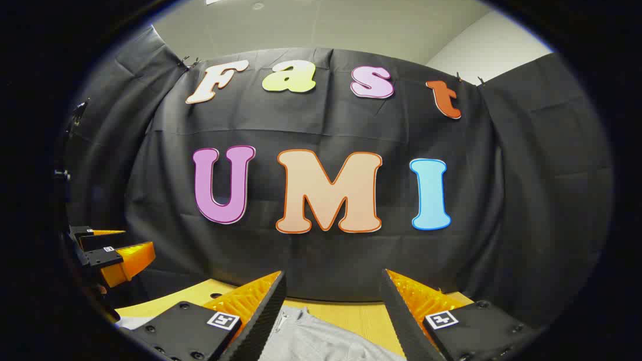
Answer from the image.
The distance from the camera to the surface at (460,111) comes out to 728 millimeters.
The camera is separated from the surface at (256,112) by 707 millimeters.
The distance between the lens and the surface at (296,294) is 608 millimeters.
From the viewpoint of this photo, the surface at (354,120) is 717 millimeters away.
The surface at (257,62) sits 760 millimeters from the camera.
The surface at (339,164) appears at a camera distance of 678 millimeters.
